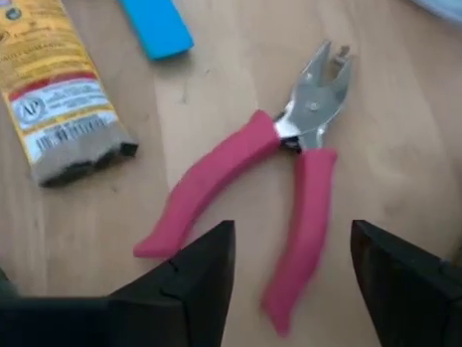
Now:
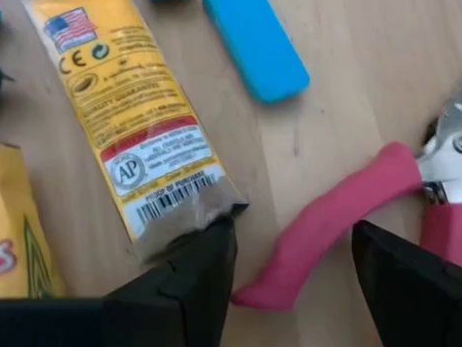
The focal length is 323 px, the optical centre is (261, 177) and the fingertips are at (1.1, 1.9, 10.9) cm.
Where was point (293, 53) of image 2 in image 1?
[180, 21]
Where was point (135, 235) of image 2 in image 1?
[33, 160]
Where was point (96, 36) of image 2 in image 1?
[11, 1]
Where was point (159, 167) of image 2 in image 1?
[58, 108]
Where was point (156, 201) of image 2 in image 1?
[53, 134]
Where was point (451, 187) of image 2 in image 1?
[306, 138]
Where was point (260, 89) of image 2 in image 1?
[152, 52]
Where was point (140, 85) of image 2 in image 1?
[47, 42]
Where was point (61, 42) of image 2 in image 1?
out of view
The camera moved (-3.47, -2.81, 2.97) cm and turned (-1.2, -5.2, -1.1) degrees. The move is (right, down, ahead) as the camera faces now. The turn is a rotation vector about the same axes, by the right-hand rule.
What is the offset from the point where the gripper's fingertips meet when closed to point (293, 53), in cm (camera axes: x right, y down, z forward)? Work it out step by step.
Match in image 1: (180, 21)
Lens distortion: small
Corrected for the turn = (180, 21) rotated by (1.2, 5.2, 1.1) degrees = (213, 14)
Shift in x = 213 - 293 = -80 px
Pixels from centre = 213 - 261 = -48 px
Depth = (focal length * move right - pixels from centre * move ahead) / shift = (323 * (-3.47) - (-48) * 2.97) / (-80) = (-1120.81 - (-142.56)) / (-80) = -978.25 / (-80) = 12.2 cm
Right of the camera = (x - centre x) * depth / focal length = (293 - 261) * 12.2 / 323 = 1.2 cm
Down from the camera = (y - centre y) * depth / focal length = (53 - 177) * 12.2 / 323 = -4.7 cm
Offset = (right, down, depth) - fingertips = (1.2, -4.7, 12.2) - (1.1, 1.9, 10.9) = (0.1, -6.6, 1.3) cm
Between the fingers? no
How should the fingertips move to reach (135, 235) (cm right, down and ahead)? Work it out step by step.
Match in image 1: (33, 160)
Lens distortion: small
Corrected for the turn = (33, 160) rotated by (1.2, 5.2, 1.1) degrees = (75, 150)
Shift in y = 150 - 235 = -85 px
Pixels from centre = 150 - 177 = -27 px
Depth = (focal length * move down - pixels from centre * move ahead) / shift = (323 * (-2.81) - (-27) * 2.97) / (-85) = (-907.63 - (-80.19)) / (-85) = -827.44 / (-85) = 9.7 cm
Right of the camera = (x - centre x) * depth / focal length = (135 - 261) * 9.7 / 323 = -3.8 cm
Down from the camera = (y - centre y) * depth / focal length = (235 - 177) * 9.7 / 323 = 1.7 cm
Offset = (right, down, depth) - fingertips = (-3.8, 1.7, 9.7) - (1.1, 1.9, 10.9) = (-4.9, -0.2, -1.2) cm
Between the fingers? maybe
